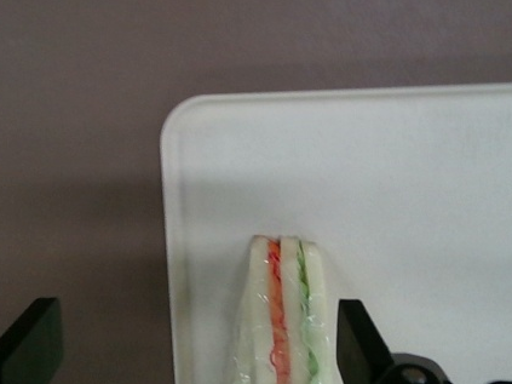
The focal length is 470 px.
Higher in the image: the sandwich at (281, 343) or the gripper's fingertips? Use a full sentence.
The gripper's fingertips are higher in the image.
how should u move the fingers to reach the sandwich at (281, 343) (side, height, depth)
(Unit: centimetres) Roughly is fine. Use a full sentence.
Using the gripper's own axes, the move from the fingertips to the sandwich at (281, 343) is 4 cm to the right, 8 cm down and 11 cm forward.
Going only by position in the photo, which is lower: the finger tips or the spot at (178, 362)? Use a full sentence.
The spot at (178, 362) is lower in the photo.
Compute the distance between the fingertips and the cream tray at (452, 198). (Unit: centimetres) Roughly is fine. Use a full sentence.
Distance from the claw tips to the cream tray at (452, 198) is estimated at 22 cm.
